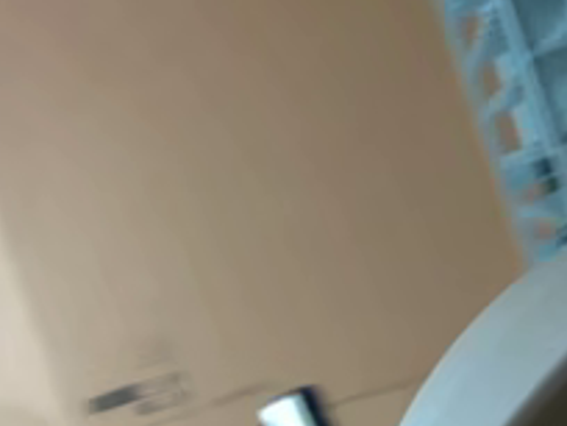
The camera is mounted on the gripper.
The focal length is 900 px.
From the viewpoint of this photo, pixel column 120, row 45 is 1235 mm away.
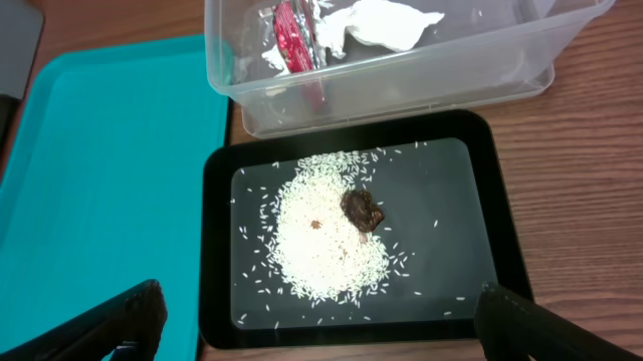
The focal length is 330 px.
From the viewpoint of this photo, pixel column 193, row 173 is 374 mm away.
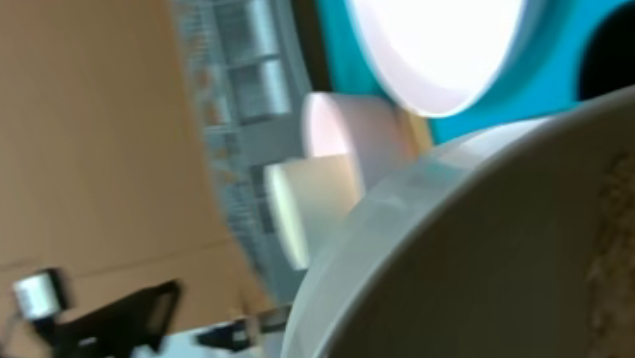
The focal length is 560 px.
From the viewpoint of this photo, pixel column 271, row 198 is 486 mm away.
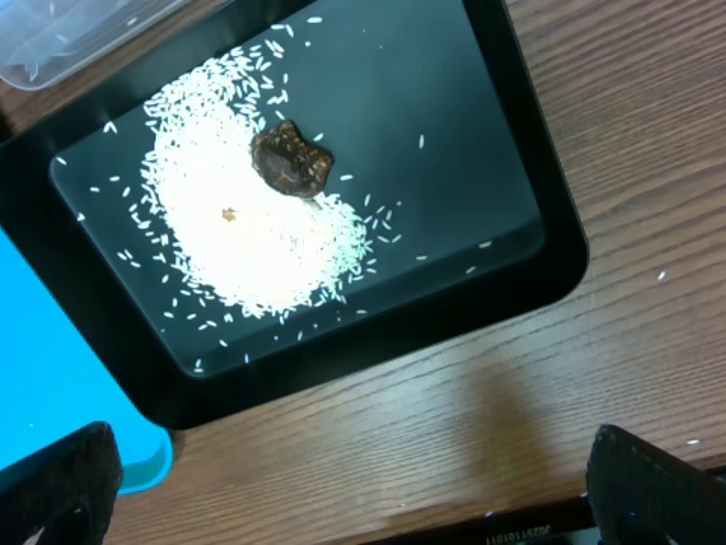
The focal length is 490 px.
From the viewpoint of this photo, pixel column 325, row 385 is 326 mm away.
